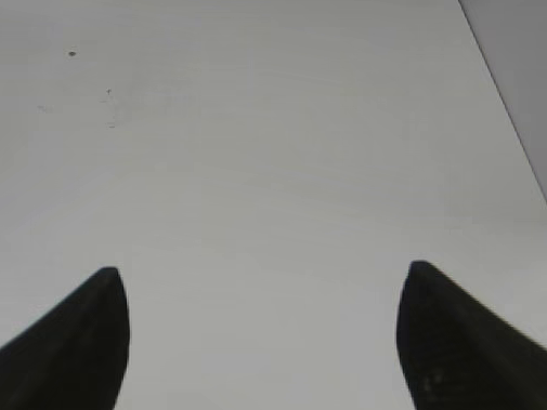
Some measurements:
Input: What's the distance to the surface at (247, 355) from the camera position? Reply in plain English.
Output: The camera sees the surface at (247, 355) at a depth of 32.9 cm.
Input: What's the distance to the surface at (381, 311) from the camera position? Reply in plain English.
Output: The camera sees the surface at (381, 311) at a depth of 36.0 cm.
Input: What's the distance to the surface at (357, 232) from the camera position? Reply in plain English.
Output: The camera sees the surface at (357, 232) at a depth of 39.5 cm.
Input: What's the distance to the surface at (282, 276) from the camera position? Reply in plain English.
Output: The camera sees the surface at (282, 276) at a depth of 36.4 cm.
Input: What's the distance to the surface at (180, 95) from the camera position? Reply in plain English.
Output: The camera sees the surface at (180, 95) at a depth of 45.0 cm.
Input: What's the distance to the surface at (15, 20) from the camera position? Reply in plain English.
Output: The camera sees the surface at (15, 20) at a depth of 47.6 cm.
